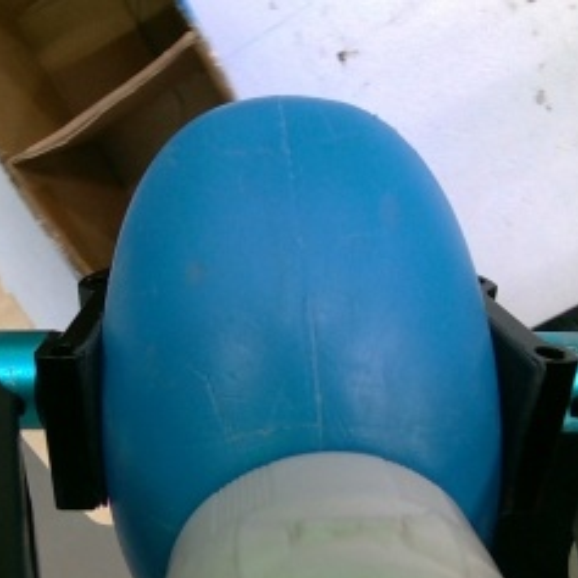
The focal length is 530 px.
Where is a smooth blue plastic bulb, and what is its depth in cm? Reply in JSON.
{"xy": [296, 330], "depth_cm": 7.0}
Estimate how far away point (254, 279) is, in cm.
7.3
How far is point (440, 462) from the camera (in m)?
0.07
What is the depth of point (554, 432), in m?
0.08
